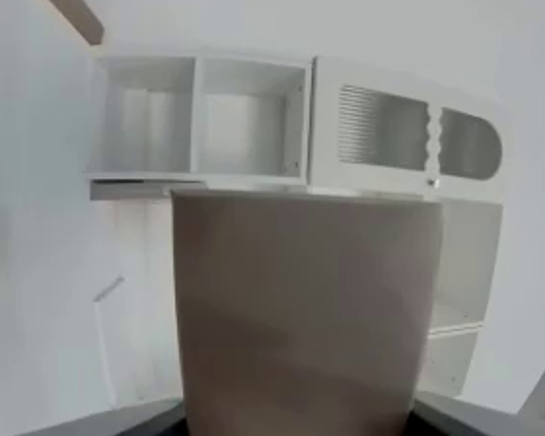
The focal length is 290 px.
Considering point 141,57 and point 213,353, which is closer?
point 213,353

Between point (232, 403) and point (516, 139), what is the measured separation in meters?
1.505

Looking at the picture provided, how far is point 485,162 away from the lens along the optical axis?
74.6 centimetres

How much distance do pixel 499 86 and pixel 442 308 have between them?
0.976 m

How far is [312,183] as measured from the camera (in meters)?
0.664

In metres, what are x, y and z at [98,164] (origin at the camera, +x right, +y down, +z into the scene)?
(-0.450, -0.144, 0.718)

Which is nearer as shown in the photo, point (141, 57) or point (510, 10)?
point (141, 57)

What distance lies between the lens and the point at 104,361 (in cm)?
67.1

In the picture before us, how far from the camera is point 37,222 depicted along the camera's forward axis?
0.468 m

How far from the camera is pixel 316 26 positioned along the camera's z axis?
0.888 m

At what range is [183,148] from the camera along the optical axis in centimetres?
87.9

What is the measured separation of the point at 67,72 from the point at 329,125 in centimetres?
57.5

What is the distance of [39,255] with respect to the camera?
0.470 m

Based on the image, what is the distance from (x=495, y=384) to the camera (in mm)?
1169

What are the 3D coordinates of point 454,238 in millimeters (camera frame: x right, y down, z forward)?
(679, 65, 975)

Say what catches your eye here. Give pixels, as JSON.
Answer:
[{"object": "box", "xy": [298, 401]}]

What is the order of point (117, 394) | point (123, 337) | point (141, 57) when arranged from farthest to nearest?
1. point (123, 337)
2. point (117, 394)
3. point (141, 57)

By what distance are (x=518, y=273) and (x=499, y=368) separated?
54.4cm
